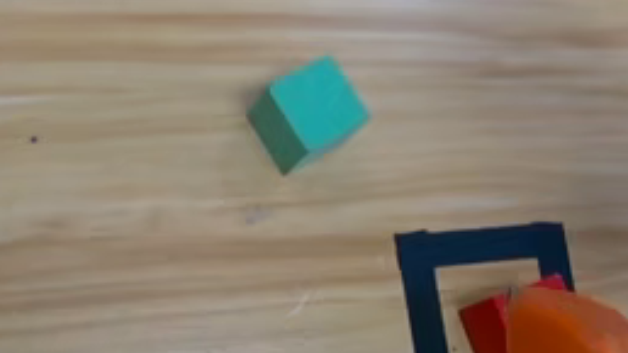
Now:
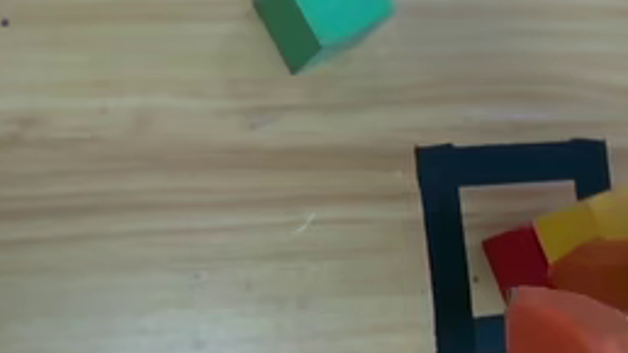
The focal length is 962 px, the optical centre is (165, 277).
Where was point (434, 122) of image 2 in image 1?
[410, 212]
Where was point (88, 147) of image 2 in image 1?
[109, 244]
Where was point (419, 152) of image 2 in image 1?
[398, 238]
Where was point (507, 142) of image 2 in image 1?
[476, 227]
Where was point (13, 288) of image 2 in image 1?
out of view
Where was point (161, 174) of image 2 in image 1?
[173, 265]
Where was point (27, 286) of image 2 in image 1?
out of view
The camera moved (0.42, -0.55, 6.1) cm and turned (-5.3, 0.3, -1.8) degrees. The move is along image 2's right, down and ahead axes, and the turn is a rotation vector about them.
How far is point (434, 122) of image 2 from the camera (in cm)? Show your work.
Same point in image 1: (410, 212)
Lens distortion: small
Without the rotation = (410, 212) rotated by (5.3, -0.3, 1.8) degrees = (410, 130)
Shift in x = 410 - 434 = -24 px
Pixels from centre = 410 - 165 = 245 px
Depth = (focal length × move right - pixels from centre × move ahead) / shift = (962 × 0.42 - 245 × 6.1) / (-24) = (404.04 - 1494.5) / (-24) = -1090.46 / (-24) = 45.4 cm
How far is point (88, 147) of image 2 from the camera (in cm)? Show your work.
Same point in image 1: (109, 244)
Lens distortion: small
Without the rotation = (109, 244) rotated by (5.3, -0.3, 1.8) degrees = (106, 153)
Shift in x = 106 - 88 = 18 px
Pixels from centre = 106 - 165 = -59 px
Depth = (focal length × move right - pixels from centre × move ahead) / shift = (962 × 0.42 - (-59) × 6.1) / 18 = (404.04 - (-359.9)) / 18 = 763.94 / 18 = 42.4 cm
